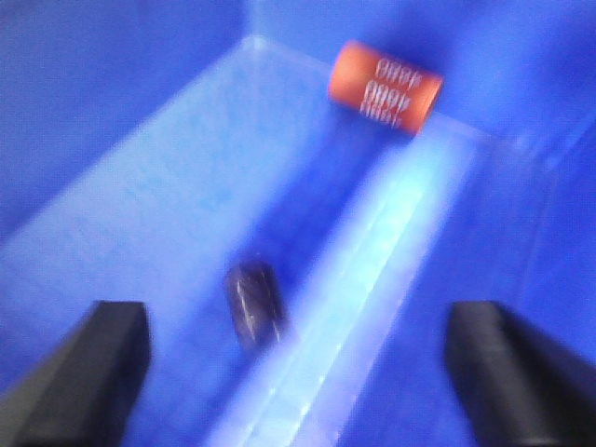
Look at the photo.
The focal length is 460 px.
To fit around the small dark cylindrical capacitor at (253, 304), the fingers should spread thirty-three millimetres.
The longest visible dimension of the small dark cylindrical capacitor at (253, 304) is fifty-eight millimetres.
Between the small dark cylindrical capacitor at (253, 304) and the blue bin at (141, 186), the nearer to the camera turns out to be the small dark cylindrical capacitor.
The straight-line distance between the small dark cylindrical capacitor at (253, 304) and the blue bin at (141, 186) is one hundred twenty-nine millimetres.
